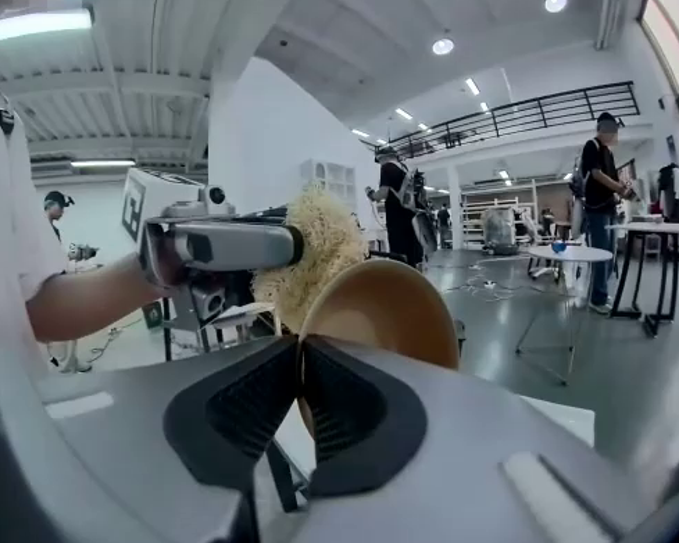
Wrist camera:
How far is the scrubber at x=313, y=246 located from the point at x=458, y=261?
Estimated: 15.2 ft.
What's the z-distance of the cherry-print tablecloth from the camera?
I don't see the cherry-print tablecloth anywhere in the frame.
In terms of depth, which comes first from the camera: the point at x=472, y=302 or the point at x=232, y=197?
The point at x=232, y=197 is in front.
